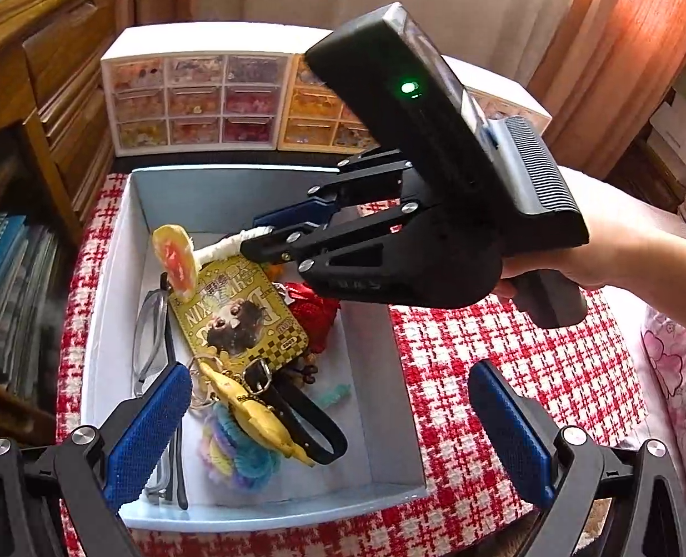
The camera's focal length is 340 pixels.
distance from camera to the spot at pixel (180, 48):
225 mm
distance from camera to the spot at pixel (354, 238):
155 mm
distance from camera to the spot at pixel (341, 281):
144 mm
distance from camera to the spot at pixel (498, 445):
87 mm
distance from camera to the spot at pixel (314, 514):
118 mm
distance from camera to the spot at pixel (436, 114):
92 mm
